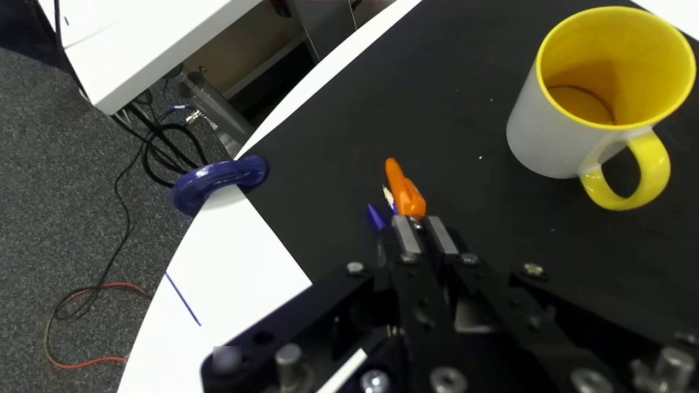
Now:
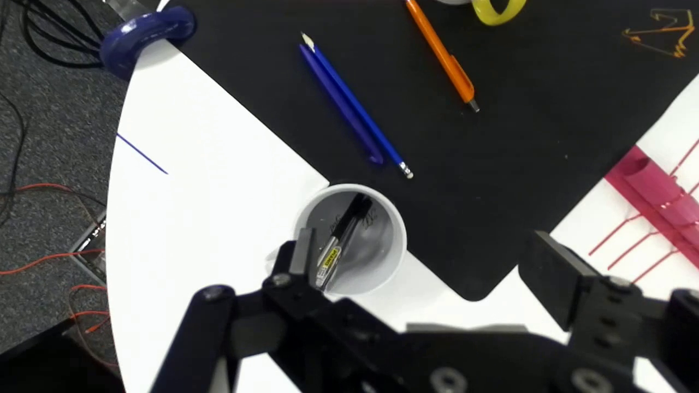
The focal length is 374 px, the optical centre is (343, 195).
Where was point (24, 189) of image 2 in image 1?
[110, 286]
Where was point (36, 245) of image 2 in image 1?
[100, 343]
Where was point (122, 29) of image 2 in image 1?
[197, 173]
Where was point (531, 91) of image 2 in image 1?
[673, 297]
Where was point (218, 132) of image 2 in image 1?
[264, 287]
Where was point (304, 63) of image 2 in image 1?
[370, 223]
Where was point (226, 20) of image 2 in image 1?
[297, 172]
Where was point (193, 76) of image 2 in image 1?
[253, 222]
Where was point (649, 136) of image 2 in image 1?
out of view
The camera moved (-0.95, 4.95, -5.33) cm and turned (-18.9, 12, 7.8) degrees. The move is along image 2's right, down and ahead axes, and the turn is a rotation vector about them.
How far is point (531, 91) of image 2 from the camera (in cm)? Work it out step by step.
Same point in image 1: (673, 297)
Lens distortion: small
Corrected for the turn = (673, 297) rotated by (18.9, -12, -7.8) degrees = (552, 132)
Disparity in y = 132 - 91 = 41 px
Pixels from centre = 132 - 195 = -63 px
Depth = (focal length * move down - pixels from centre * move ahead) / disparity = (374 * 4.95 - (-63) * (-5.33)) / 41 = (1851.3 - 335.79) / 41 = 1515.51 / 41 = 37.0 cm
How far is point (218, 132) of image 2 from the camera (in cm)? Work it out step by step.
Same point in image 1: (264, 287)
Lens distortion: small
Corrected for the turn = (264, 287) rotated by (18.9, -12, -7.8) degrees = (186, 179)
Disparity in y = 179 - 132 = 47 px
Pixels from centre = 179 - 195 = -16 px
Depth = (focal length * move down - pixels from centre * move ahead) / disparity = (374 * 4.95 - (-16) * (-5.33)) / 47 = (1851.3 - 85.28) / 47 = 1766.02 / 47 = 37.6 cm
